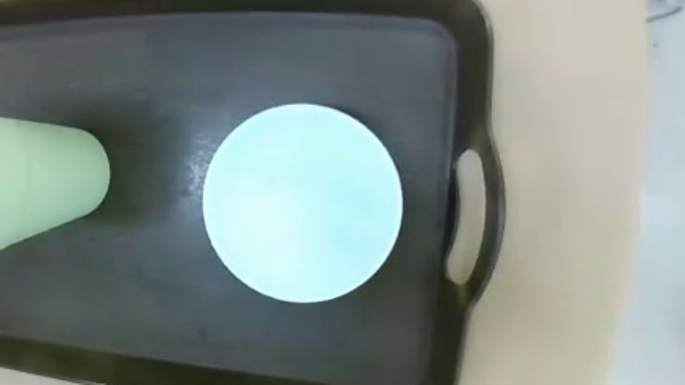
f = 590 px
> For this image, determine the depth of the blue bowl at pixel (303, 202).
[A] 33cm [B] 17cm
[A]
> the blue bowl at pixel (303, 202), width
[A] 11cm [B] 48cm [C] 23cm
[A]
